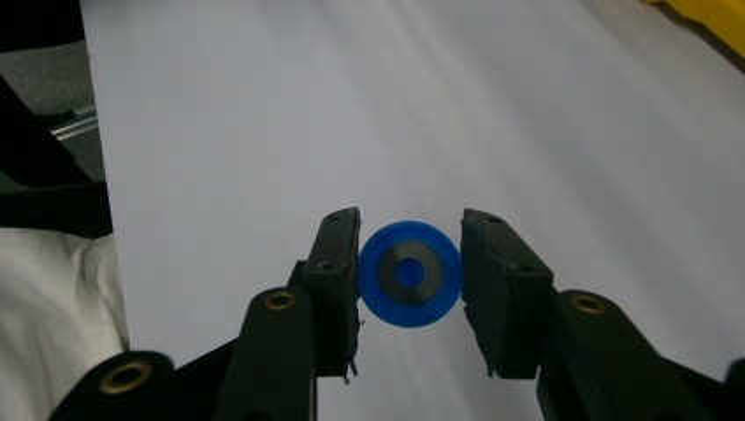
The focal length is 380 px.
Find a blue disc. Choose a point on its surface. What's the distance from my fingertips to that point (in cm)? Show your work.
Where the fingertips would meet: pixel (402, 232), depth ≈ 11.2 cm
Blue disc: pixel (410, 258), depth ≈ 8.8 cm
Ahead = object depth − fingertip depth = 8.8 − 11.2 = -2.4 cm
Right of the fingertips ≈ 0.0 cm
Down from the fingertips ≈ 0.5 cm
Total distance = √(ahead² + right² + down²) = √((-2.4)² + 0.0² + 0.5²) = 2.5 cm
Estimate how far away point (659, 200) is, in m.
0.18
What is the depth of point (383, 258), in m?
0.09
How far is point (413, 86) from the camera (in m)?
0.22
